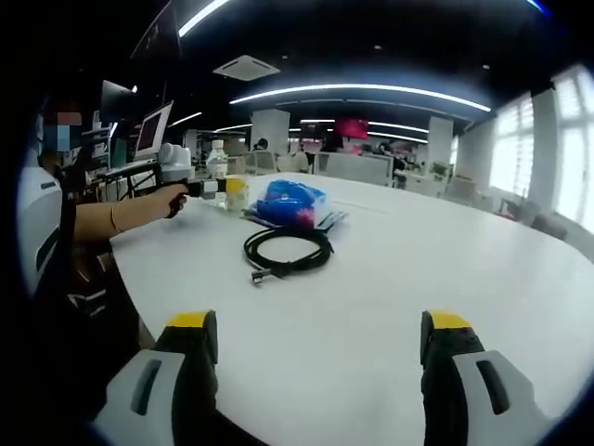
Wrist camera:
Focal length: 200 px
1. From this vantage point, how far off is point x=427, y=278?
~9.9 in
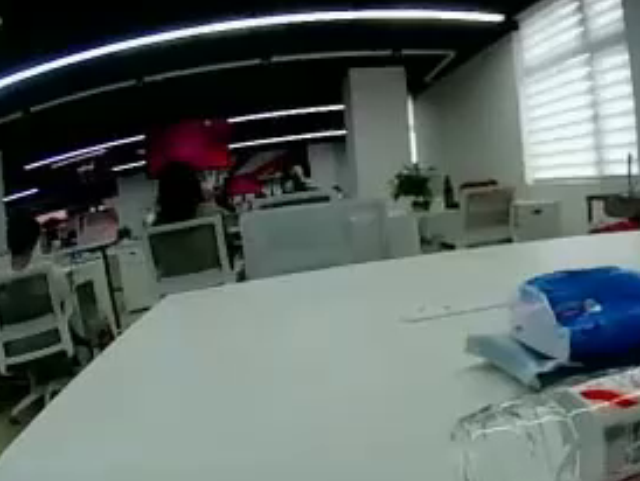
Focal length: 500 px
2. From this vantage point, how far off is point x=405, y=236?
~131.1 in
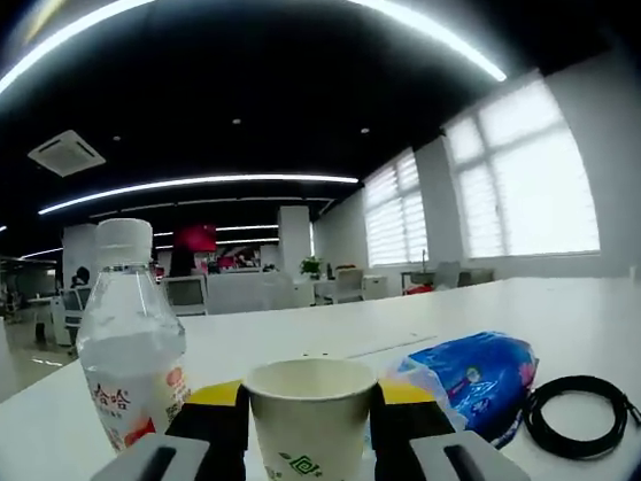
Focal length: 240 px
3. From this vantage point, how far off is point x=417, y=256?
~129.0 in
